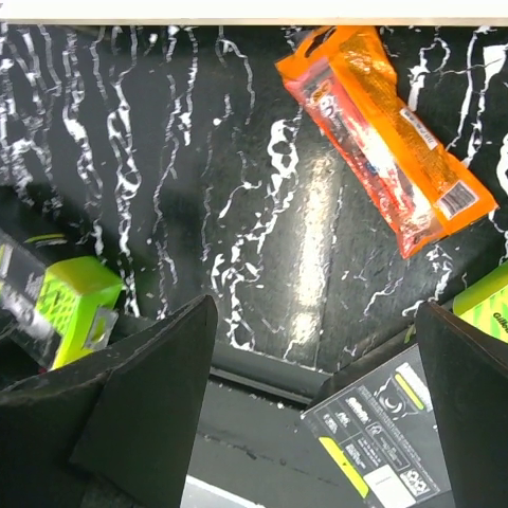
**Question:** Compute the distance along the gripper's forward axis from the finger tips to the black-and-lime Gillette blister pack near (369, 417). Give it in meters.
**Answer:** about 0.019 m

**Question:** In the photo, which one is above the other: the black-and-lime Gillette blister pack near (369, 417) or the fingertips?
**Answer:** the fingertips

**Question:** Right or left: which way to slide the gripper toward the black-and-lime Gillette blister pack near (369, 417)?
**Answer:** right

